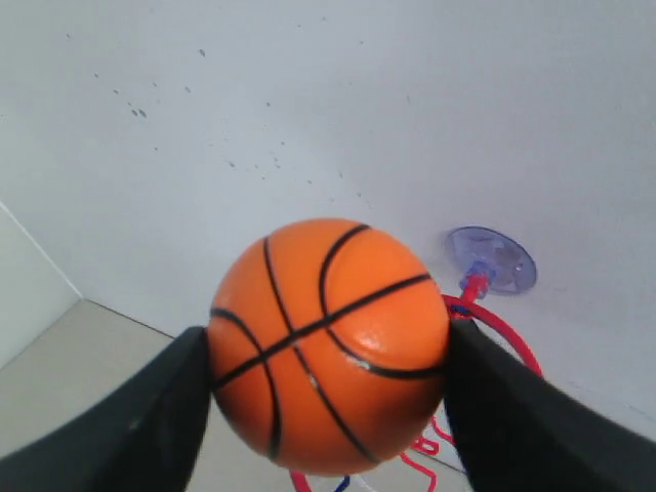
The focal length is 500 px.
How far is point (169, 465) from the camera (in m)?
0.089
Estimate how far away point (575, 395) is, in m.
0.247
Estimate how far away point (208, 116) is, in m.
0.266
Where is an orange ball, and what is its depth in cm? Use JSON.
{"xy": [329, 327], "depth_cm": 9.9}
